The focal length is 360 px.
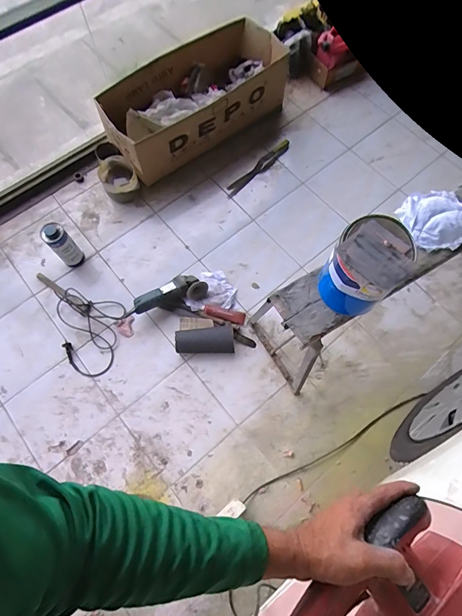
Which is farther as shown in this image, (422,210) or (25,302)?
(25,302)

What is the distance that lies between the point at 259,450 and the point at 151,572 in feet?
3.358

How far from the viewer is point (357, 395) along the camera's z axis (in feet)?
4.422

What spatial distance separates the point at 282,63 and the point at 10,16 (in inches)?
41.80

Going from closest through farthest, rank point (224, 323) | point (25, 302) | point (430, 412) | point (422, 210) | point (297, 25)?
point (422, 210)
point (430, 412)
point (224, 323)
point (25, 302)
point (297, 25)

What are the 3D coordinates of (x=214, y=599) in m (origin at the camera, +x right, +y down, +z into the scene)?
(-0.050, 0.893, 1.114)

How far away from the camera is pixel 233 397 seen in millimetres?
1373

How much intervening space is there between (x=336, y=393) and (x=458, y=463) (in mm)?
680

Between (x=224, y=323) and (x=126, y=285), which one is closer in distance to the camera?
(x=224, y=323)

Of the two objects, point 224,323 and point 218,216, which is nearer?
point 224,323

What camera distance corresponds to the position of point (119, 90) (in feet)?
5.149

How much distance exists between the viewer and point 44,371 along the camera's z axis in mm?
1452

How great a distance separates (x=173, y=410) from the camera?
4.443 feet

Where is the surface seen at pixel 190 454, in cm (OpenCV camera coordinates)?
(-14.5, 52.5, 129.7)

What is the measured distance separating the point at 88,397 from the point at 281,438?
74.6cm

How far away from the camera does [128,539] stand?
33.0cm

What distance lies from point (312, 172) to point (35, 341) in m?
1.451

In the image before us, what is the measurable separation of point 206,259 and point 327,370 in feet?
2.257

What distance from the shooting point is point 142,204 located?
5.481ft

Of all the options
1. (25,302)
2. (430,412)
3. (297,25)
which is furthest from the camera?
(297,25)

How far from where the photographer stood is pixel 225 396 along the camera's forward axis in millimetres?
1376

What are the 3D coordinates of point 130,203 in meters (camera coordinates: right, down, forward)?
(-0.462, -0.481, 1.666)

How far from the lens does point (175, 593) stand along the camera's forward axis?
34.1cm
